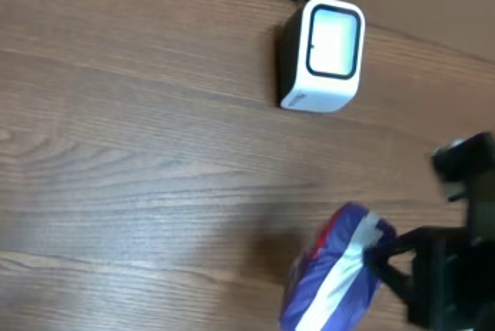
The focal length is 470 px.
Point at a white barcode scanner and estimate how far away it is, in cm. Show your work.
Pixel: (321, 48)
Opposite edges: (280, 51), (360, 59)
Size in the image = sqrt((360 - 280)^2 + (59 - 51)^2) = 80 px
Physical size: about 9.9 cm
Distance from the camera = focal length * physical size / size in the image = 470 * 9.9 / 80 = 58.2 cm
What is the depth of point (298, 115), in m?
0.616
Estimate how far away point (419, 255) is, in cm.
32.1
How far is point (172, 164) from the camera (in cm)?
53.8
